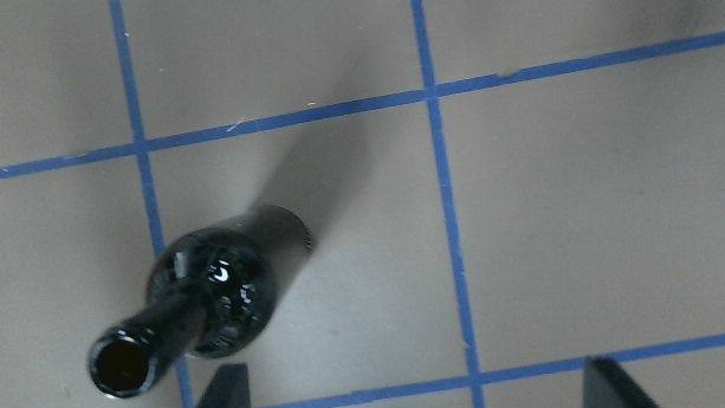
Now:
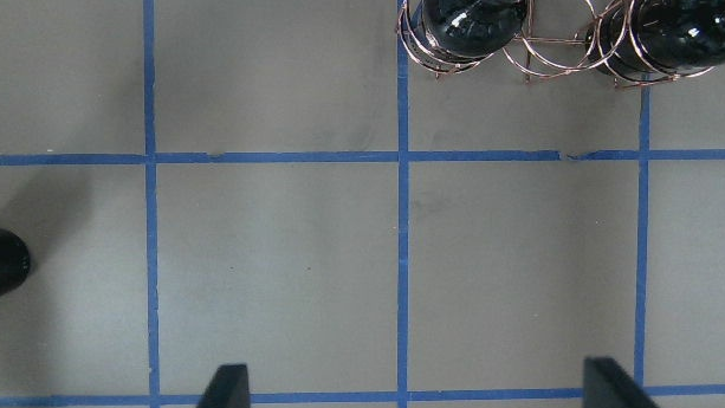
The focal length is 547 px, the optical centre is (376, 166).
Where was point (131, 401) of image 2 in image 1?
[449, 384]
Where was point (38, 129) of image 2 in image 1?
[294, 80]
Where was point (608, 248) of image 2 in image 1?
out of view
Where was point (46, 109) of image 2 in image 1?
[300, 55]
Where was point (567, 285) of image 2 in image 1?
out of view
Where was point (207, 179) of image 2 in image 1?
[502, 105]
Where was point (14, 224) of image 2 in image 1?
[283, 196]
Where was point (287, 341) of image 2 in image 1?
[627, 285]
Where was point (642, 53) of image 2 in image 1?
out of view
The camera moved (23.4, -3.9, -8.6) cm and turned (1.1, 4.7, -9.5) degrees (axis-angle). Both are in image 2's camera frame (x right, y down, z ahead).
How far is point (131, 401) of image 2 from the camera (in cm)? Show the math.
Match in image 1: (449, 384)
Lens distortion: small
Without the rotation = (449, 384) rotated by (-1.1, -4.7, 9.5) degrees = (366, 401)
Shift in x = 366 − 131 = 235 px
Pixels from centre = 366 − 376 = -10 px
Depth = (focal length × move right − pixels from centre × move ahead) ÷ shift = (547 × 23.4 − (-10) × (-8.6)) ÷ 235 = (12799.8 − 86) ÷ 235 = 12713.8 ÷ 235 = 54.1 cm
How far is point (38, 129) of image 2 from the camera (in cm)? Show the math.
Match in image 1: (294, 80)
Lens distortion: small
Without the rotation = (294, 80) rotated by (-1.1, -4.7, 9.5) degrees = (263, 73)
Shift in x = 263 − 38 = 225 px
Pixels from centre = 263 − 376 = -113 px
Depth = (focal length × move right − pixels from centre × move ahead) ÷ shift = (547 × 23.4 − (-113) × (-8.6)) ÷ 225 = (12799.8 − 971.8) ÷ 225 = 11828 ÷ 225 = 52.6 cm
